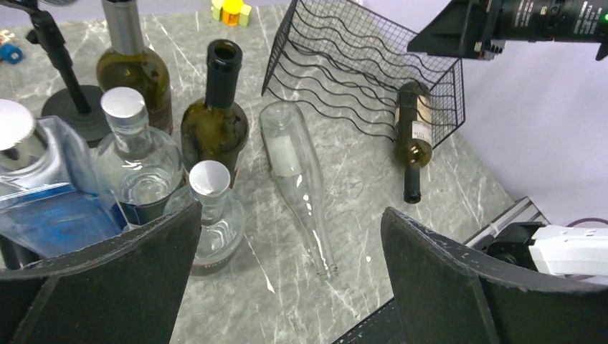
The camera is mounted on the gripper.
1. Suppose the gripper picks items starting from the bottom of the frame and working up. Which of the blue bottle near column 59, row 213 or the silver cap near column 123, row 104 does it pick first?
The blue bottle.
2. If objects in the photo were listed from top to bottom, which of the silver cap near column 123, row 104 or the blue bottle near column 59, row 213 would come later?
The blue bottle.
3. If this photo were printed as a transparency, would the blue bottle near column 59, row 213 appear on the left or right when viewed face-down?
Right.
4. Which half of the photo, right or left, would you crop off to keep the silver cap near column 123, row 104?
Right.
